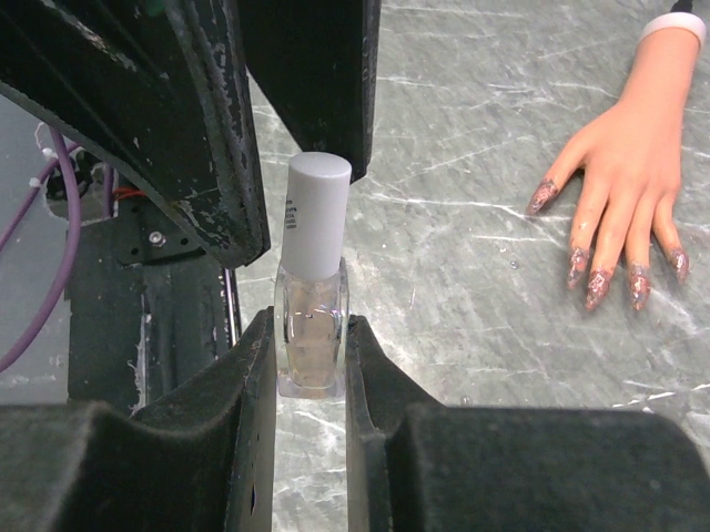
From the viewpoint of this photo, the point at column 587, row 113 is 16.7in away.
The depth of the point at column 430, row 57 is 18.3in.
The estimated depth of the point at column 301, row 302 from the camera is 4.9in.
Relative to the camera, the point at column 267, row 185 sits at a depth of 16.0in.
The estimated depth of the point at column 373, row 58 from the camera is 4.5in.
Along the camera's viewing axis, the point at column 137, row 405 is 12.7in out.
